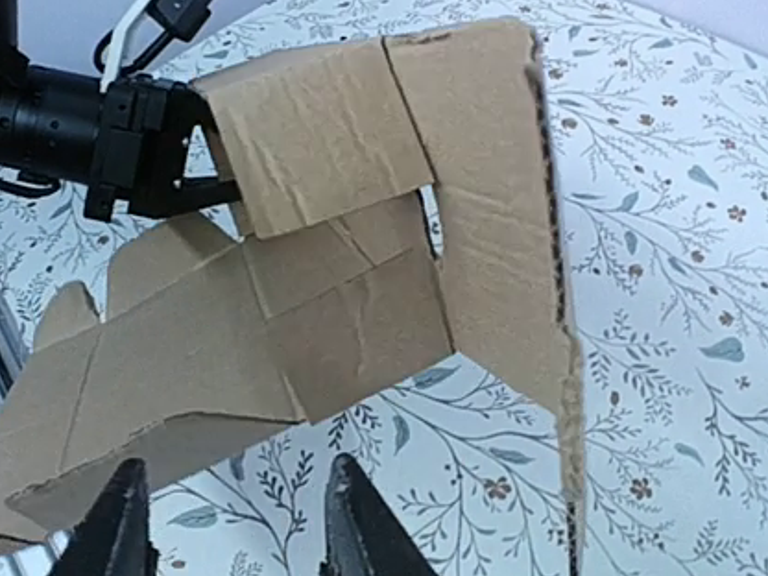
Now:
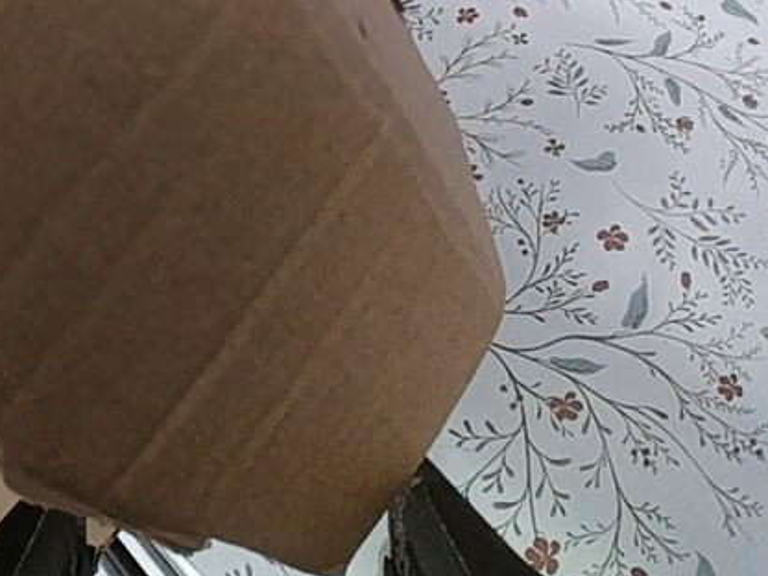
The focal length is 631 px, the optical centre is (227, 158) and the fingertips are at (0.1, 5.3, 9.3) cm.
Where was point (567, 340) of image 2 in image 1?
[506, 435]
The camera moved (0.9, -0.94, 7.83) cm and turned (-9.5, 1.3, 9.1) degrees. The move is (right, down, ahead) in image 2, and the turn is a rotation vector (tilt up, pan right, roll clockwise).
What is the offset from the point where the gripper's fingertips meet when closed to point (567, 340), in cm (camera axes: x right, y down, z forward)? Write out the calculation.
In image 1: (506, 435)
Lens distortion: too large to triangulate
Depth ≈ 27.8 cm
Right of the camera ≈ 17.2 cm
Down from the camera ≈ 9.2 cm
Offset = (right, down, depth) − fingertips = (17.2, 9.2, 27.8) − (0.1, 5.3, 9.3) = (17.1, 3.9, 18.5) cm
Between the fingers? no
